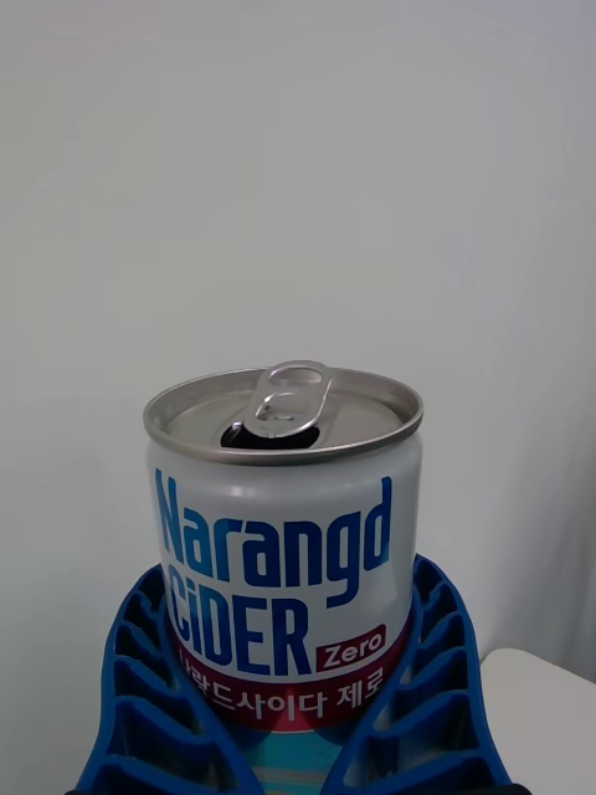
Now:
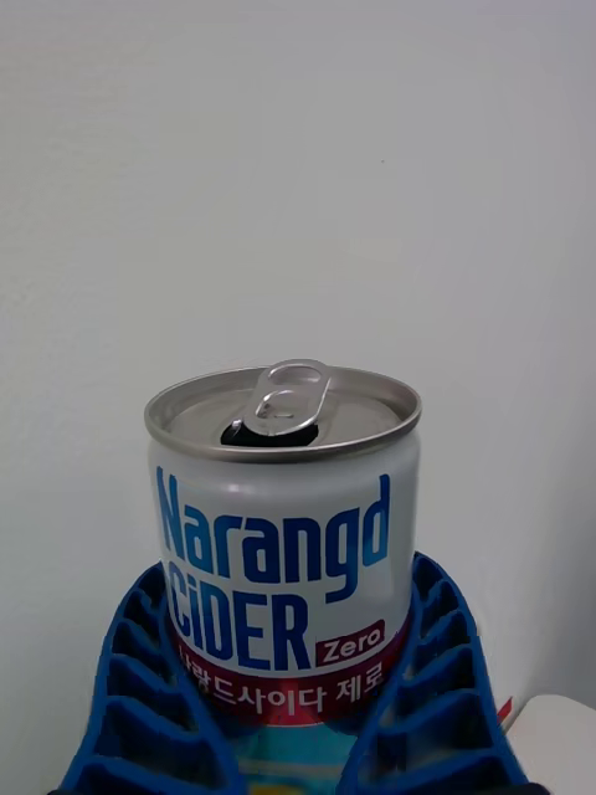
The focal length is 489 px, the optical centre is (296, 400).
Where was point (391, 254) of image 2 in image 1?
[379, 243]
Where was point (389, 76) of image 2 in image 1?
[383, 61]
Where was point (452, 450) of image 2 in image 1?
[430, 431]
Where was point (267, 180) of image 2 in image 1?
[260, 173]
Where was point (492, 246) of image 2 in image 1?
[477, 233]
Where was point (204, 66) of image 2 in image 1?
[198, 56]
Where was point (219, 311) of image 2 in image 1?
[211, 305]
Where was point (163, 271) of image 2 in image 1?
[157, 268]
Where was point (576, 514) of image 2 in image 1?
[543, 488]
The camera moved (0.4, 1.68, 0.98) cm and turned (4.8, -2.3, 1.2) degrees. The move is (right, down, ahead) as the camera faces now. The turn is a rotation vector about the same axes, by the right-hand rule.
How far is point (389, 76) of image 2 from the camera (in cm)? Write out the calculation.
In image 1: (383, 61)
Lens distortion: small
With the camera's turn undone = (383, 61) rotated by (-4.8, 2.3, -1.2) degrees = (392, 114)
Disparity in y = 114 - 76 = 38 px
Pixels from centre = 114 - 400 = -286 px
Depth = (focal length * move down - pixels from centre * move ahead) / disparity = (489 * 1.68 - (-286) * 0.98) / 38 = (821.52 - (-280.28)) / 38 = 1101.8 / 38 = 29.0 cm
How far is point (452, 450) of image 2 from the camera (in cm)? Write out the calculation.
In image 1: (430, 431)
Lens distortion: small
With the camera's turn undone = (430, 431) rotated by (-4.8, 2.3, -1.2) degrees = (454, 470)
Disparity in y = 470 - 450 = 20 px
Pixels from centre = 470 - 400 = 70 px
Depth = (focal length * move down - pixels from centre * move ahead) / disparity = (489 * 1.68 - 70 * 0.98) / 20 = (821.52 - 68.6) / 20 = 752.92 / 20 = 37.6 cm
